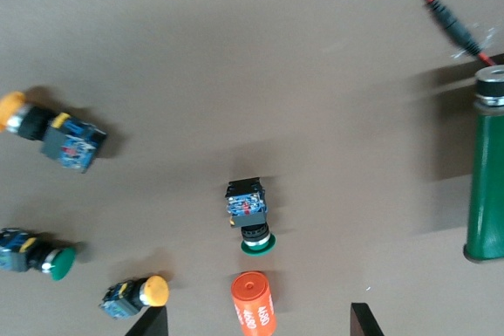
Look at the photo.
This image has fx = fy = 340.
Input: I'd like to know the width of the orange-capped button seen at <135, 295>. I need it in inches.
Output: 1.6
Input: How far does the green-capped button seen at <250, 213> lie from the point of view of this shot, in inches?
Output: 13.2
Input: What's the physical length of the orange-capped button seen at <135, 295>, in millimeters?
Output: 85
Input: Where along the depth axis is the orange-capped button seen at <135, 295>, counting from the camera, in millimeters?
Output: 410
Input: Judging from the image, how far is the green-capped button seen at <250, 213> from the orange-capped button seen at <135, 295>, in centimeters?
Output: 19.7
